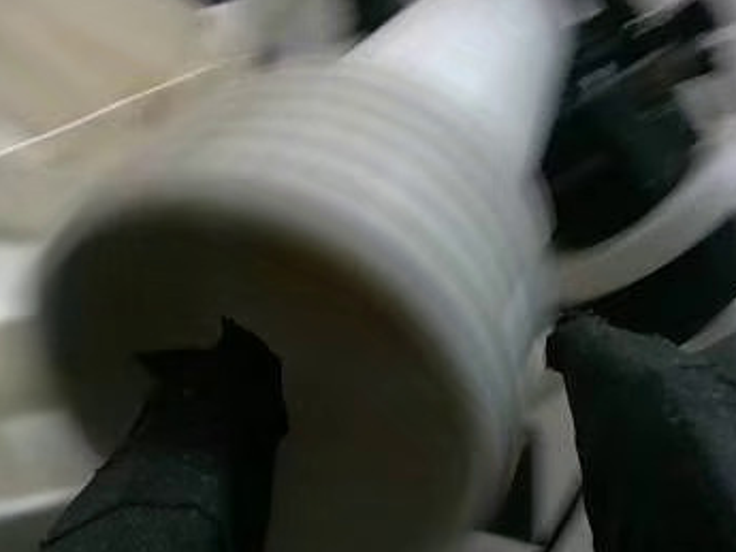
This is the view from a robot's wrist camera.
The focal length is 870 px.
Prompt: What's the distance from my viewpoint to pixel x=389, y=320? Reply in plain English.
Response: About 3.2 inches from the camera.

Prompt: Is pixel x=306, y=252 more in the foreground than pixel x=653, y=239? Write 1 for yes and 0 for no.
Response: 1

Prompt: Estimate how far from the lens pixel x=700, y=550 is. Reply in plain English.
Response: The camera is 2.7 inches from pixel x=700, y=550.

